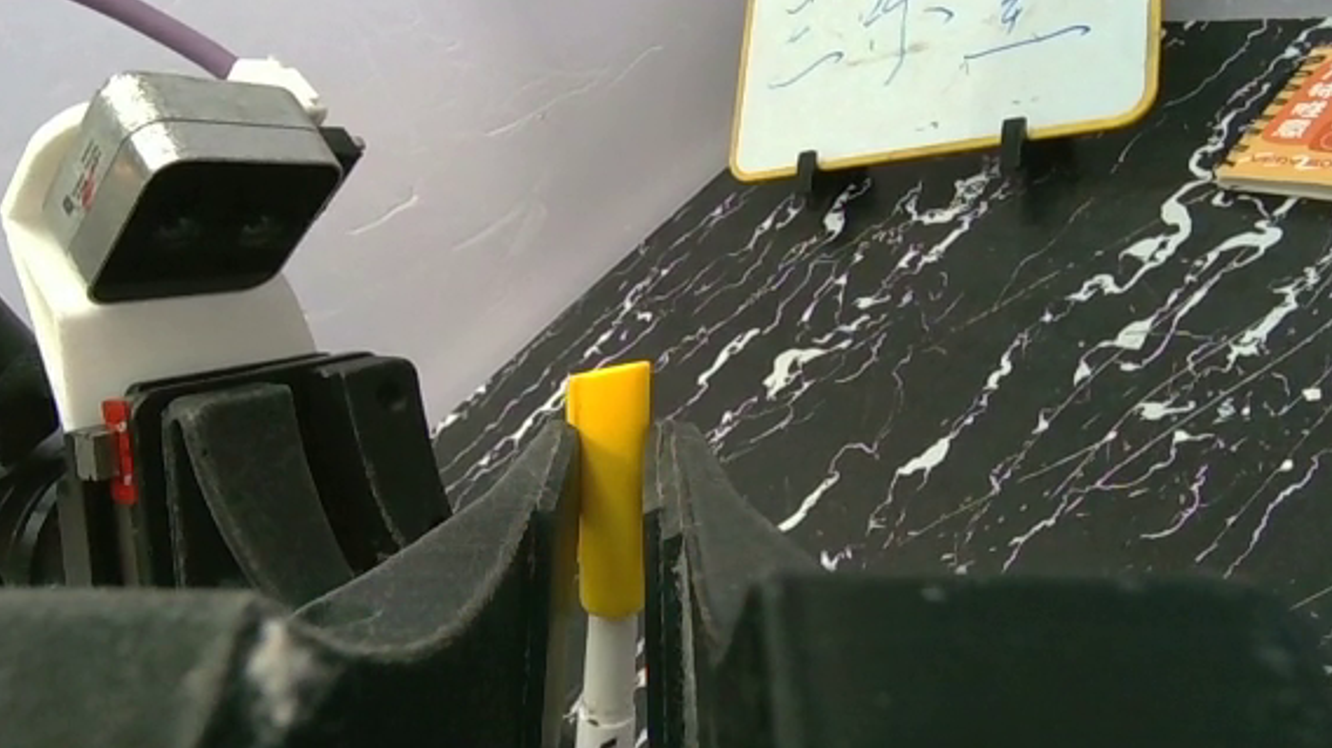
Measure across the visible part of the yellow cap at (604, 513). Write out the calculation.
Real span ~ 4.0 cm
Opposite edges: (601, 615), (609, 369)
Apparent span = sqrt((609 - 601)**2 + (615 - 369)**2) = 246 px
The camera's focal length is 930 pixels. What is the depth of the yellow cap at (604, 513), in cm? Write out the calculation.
Distance from the camera = focal length * real span / apparent span = 930 * 4.0 / 246 = 15.1 cm
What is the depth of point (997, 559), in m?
0.376
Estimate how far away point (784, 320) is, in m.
0.579
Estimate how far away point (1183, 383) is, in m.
0.390
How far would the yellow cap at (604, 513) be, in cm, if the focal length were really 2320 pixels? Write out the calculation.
Distance from the camera = focal length * real span / apparent span = 2320 * 4.0 / 246 = 37.7 cm
